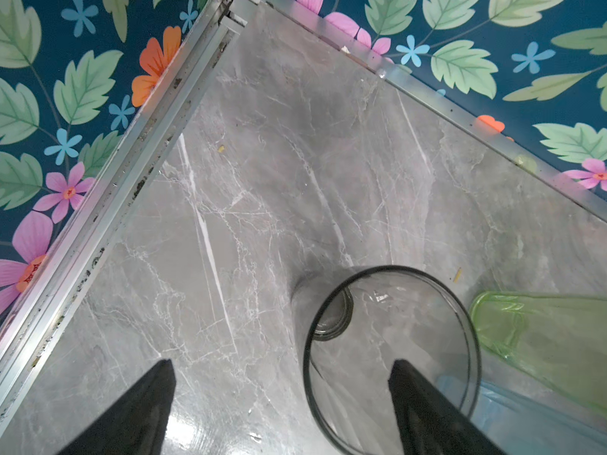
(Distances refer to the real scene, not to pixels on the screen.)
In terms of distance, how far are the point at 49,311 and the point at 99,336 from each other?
2.43 inches

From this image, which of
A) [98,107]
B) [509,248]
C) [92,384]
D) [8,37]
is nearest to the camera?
[8,37]

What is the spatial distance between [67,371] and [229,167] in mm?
226

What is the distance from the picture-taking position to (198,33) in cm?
29.4

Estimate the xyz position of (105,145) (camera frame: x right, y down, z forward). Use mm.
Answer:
(-221, -85, 268)

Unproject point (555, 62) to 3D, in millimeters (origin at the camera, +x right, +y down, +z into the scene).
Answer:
(222, -137, 245)

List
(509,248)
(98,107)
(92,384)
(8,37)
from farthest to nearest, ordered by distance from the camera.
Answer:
(509,248), (98,107), (92,384), (8,37)

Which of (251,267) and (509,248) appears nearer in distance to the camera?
(251,267)

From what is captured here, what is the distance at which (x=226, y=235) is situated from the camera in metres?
0.245

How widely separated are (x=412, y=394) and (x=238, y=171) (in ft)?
0.731

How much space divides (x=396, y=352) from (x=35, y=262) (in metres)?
0.388

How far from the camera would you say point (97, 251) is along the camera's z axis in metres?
0.229

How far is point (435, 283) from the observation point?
0.413 feet

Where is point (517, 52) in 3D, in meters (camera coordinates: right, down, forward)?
(0.195, -0.150, 0.251)

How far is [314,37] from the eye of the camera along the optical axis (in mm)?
280

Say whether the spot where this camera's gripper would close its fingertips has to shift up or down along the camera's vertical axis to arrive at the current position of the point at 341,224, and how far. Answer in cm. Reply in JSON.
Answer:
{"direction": "up", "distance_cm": 5.4}

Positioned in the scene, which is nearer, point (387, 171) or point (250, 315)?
point (250, 315)

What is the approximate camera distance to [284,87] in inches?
10.62

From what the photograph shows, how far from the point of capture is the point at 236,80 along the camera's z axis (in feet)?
0.858

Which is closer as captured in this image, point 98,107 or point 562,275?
point 98,107

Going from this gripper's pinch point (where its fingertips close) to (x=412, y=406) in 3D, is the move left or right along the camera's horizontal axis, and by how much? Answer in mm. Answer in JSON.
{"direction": "right", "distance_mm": 41}

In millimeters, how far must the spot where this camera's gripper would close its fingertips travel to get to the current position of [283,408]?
183

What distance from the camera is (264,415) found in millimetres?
236

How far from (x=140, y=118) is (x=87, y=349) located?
23.1 cm

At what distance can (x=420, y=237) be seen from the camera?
0.280 m

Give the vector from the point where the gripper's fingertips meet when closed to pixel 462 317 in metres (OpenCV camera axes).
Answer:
(0.084, -0.011, 0.035)

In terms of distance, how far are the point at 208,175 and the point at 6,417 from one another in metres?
0.265
